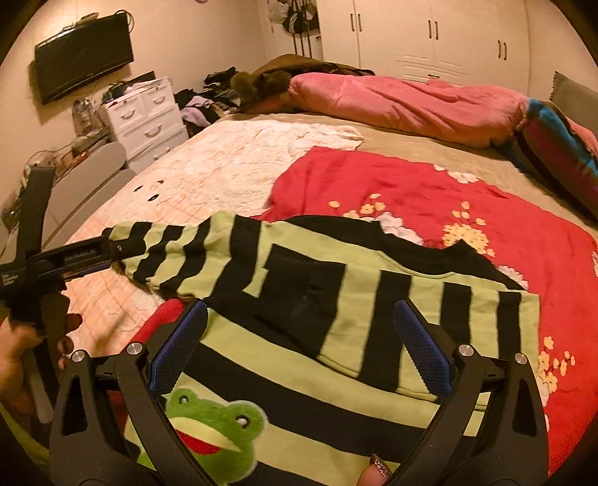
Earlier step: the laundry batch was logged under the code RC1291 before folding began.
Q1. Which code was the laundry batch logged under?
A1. RC1291

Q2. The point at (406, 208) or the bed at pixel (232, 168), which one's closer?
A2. point at (406, 208)

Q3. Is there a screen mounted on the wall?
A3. Yes, a dark one.

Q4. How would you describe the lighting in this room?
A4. The room has warm, slightly dim indoor lighting.

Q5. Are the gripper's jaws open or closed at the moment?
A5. Open

